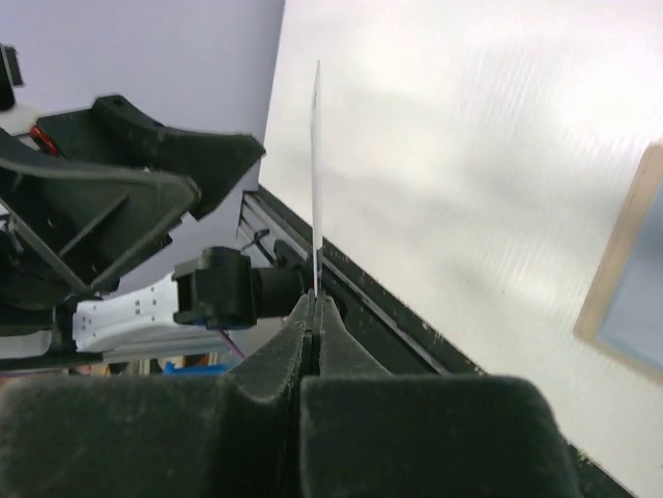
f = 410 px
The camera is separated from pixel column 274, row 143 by 63 centimetres.
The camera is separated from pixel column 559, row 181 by 23 centimetres.
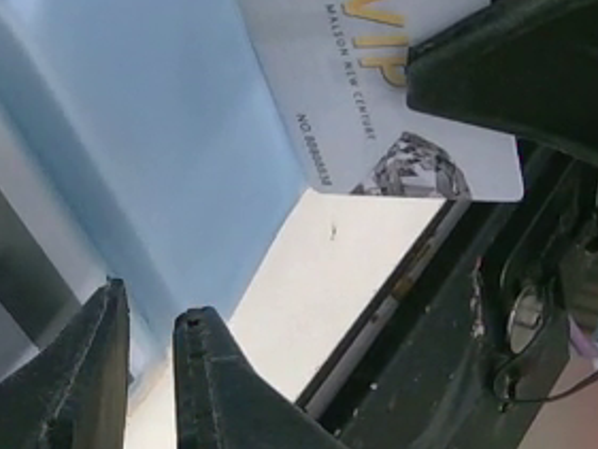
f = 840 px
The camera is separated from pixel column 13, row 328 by 15 centimetres.
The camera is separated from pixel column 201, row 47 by 18 centimetres.
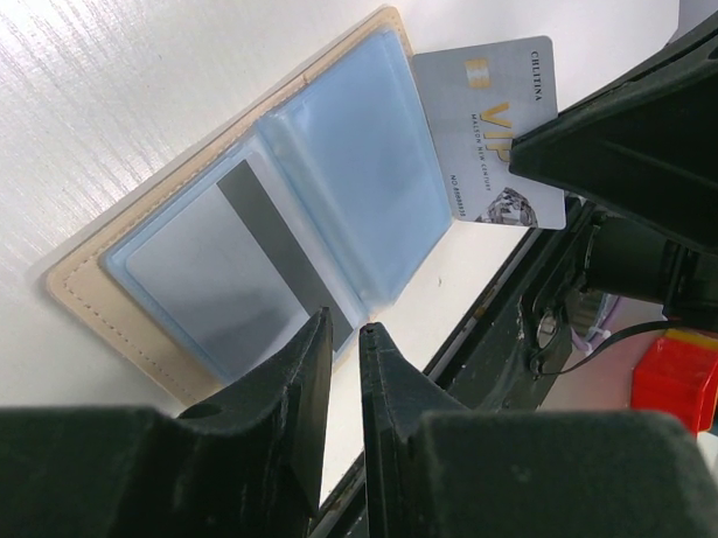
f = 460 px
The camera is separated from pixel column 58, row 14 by 11 centimetres.
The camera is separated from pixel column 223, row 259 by 14 centimetres.
